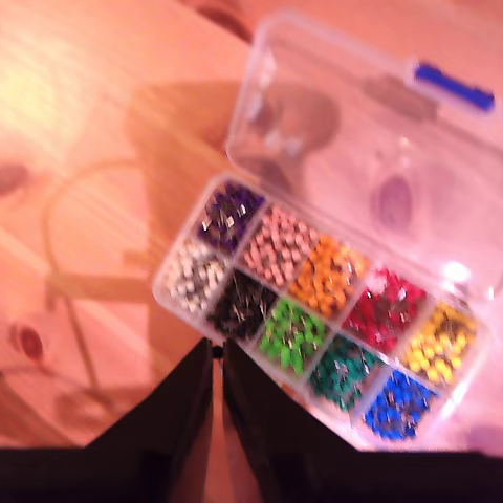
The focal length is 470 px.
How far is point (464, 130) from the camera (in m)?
0.192
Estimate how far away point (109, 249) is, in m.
0.230
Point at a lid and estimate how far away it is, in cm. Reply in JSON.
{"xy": [364, 136], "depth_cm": 20.1}
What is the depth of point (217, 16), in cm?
21.6
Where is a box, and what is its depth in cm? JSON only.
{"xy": [343, 259], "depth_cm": 19.5}
